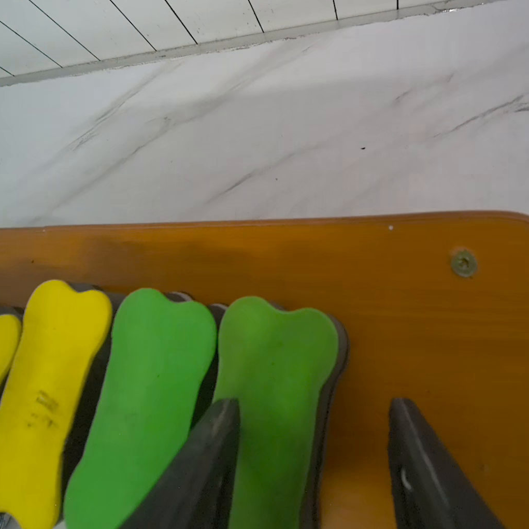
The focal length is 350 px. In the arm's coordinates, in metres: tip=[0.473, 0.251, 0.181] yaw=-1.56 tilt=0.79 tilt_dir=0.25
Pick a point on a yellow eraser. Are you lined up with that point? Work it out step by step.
Yellow eraser: pixel (68, 317)
Spot straight below the gripper: (314, 419)
Offset right in the image ≈ -0.088 m
Offset up in the image ≈ 0.026 m
Image right, in the arm's axes = (cos(yaw), sin(yaw)) = (cos(-1.56), sin(-1.56)) = (0.011, -1.000)
Image up, in the arm's axes = (-sin(yaw), cos(yaw)) = (1.000, 0.011)
Move = offset right × image right + offset up × image up = -0.088 × (0.011, -1.000) + 0.026 × (1.000, 0.011) = (0.025, 0.088) m
New position = tip + move = (0.473, 0.251) + (0.025, 0.088) = (0.498, 0.339) m
Distance to move = √(0.025² + 0.088²) = 0.091 m
Lined up (within 0.02 m)? 0.091 ≥ 0.02, so no
